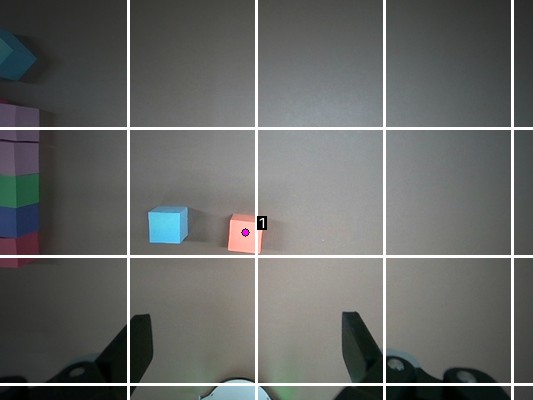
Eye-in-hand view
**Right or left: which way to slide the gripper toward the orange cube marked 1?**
Left

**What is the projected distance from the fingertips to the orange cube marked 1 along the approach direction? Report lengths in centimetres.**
43.9 centimeters

